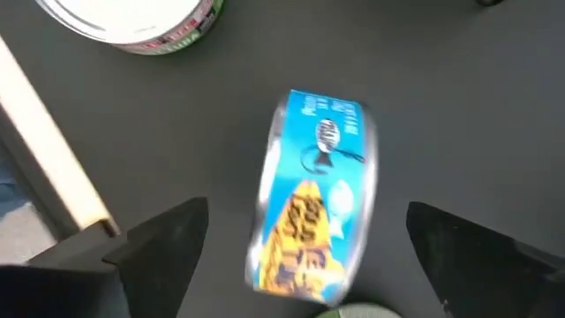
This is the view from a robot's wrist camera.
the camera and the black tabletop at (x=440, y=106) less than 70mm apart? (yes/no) no
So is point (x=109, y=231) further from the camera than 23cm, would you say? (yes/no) no
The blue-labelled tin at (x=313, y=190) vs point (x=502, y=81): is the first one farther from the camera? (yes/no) no
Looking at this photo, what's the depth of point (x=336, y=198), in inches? around 3.4in
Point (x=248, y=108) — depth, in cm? around 16.1cm
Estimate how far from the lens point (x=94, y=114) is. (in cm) around 16.1cm
